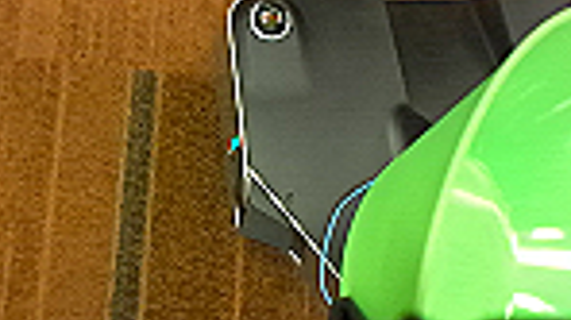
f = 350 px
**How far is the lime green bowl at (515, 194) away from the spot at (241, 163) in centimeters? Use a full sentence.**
From the lime green bowl at (515, 194) to the spot at (241, 163) it is 31.4 cm.

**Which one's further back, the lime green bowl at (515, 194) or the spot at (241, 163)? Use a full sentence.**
Of the lime green bowl at (515, 194) and the spot at (241, 163), the one farther from the camera is the spot at (241, 163).

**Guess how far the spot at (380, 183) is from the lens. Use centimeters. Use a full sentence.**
From the viewpoint of this photo, the spot at (380, 183) is 15.8 cm away.

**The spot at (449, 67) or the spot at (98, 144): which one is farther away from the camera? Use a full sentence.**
Of the spot at (449, 67) and the spot at (98, 144), the more distant from the viewpoint is the spot at (98, 144).

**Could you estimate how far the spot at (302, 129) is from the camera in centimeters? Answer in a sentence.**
The distance between the camera and the spot at (302, 129) comes out to 45.1 cm.

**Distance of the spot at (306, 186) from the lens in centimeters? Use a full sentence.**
In camera coordinates, the spot at (306, 186) has a depth of 43.5 cm.

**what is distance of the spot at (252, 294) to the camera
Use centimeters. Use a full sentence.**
Relative to the camera, the spot at (252, 294) sits at a depth of 70.9 cm.

